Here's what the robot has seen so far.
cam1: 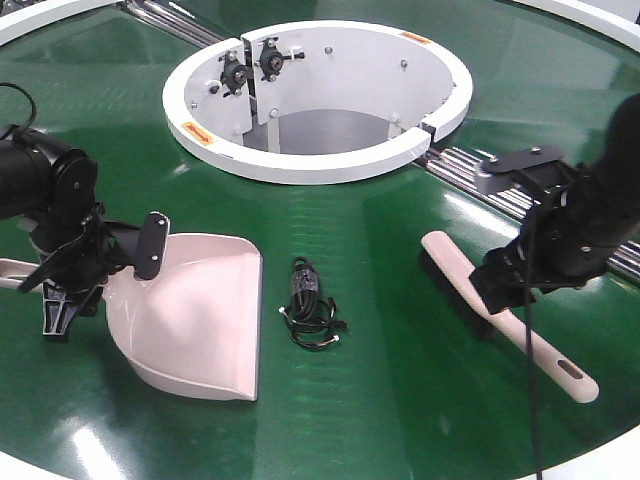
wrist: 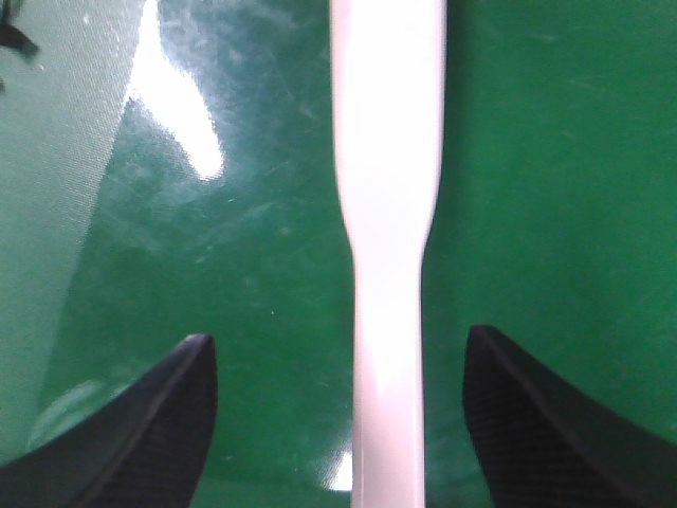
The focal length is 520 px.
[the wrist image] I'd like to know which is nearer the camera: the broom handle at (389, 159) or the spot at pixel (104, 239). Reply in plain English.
Weighing the broom handle at (389, 159) against the spot at pixel (104, 239) for camera distance, the nearer is the broom handle at (389, 159).

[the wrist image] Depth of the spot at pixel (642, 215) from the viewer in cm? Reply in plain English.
Seen from the camera, the spot at pixel (642, 215) lies at a depth of 24.9 cm.

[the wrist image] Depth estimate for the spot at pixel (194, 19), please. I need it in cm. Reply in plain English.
Looking through the camera, the spot at pixel (194, 19) is about 23.6 cm away.

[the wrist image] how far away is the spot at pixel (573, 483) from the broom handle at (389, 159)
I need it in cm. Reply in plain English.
The estimated distance from the spot at pixel (573, 483) to the broom handle at (389, 159) is 13.2 cm.

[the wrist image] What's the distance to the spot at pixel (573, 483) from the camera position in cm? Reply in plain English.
Looking through the camera, the spot at pixel (573, 483) is about 7.4 cm away.

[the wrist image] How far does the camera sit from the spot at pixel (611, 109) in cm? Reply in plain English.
The spot at pixel (611, 109) appears at a camera distance of 24.4 cm.

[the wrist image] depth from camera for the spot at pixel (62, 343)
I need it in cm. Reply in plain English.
Looking through the camera, the spot at pixel (62, 343) is about 25.2 cm away.

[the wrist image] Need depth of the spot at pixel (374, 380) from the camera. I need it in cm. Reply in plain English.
Looking through the camera, the spot at pixel (374, 380) is about 18.7 cm away.

